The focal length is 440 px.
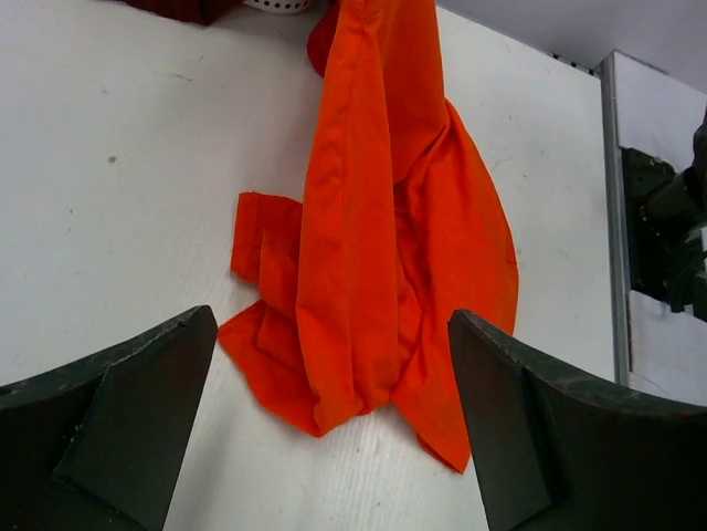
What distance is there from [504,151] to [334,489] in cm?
38.7

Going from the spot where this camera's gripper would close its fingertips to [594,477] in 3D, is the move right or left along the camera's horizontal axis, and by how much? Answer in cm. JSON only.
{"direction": "right", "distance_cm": 4.1}

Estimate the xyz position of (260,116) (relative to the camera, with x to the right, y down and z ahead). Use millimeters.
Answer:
(-81, -146, 413)

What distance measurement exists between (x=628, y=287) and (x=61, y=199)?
52.6 centimetres

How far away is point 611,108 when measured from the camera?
56.7 cm

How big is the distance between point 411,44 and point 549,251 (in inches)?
9.88

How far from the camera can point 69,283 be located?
306 mm

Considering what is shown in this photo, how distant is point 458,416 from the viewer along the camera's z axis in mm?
319

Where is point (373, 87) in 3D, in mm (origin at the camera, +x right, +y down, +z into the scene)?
(17, -110, 263)

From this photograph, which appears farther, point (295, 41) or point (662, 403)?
point (295, 41)

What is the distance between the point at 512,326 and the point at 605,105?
0.405m

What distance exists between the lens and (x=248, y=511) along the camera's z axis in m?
0.278

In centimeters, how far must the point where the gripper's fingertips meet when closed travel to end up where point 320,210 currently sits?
12.9

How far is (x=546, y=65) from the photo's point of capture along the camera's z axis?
57.5 centimetres

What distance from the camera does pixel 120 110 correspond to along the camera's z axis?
0.377 m

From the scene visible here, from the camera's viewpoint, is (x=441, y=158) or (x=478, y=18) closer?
(x=441, y=158)

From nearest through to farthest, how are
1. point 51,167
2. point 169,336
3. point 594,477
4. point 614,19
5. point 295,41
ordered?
point 594,477 → point 169,336 → point 51,167 → point 295,41 → point 614,19

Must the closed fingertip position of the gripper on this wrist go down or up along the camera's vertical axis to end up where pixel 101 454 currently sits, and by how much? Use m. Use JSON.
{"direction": "down", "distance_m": 0.019}

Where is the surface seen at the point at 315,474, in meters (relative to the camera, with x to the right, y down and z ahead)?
(-0.021, 0.141, 0.298)

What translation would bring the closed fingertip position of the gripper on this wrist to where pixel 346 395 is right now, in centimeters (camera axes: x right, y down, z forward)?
(0.6, 6.4, 13.0)

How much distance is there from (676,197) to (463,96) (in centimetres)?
24.9

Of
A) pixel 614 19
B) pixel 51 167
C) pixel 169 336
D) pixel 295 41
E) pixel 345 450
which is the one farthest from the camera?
pixel 614 19

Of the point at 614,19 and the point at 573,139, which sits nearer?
the point at 573,139

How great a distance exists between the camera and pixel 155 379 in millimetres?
106

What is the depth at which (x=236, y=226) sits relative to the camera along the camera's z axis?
352 mm

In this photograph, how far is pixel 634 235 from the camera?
0.469 metres

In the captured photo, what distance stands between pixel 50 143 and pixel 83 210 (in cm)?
6.9
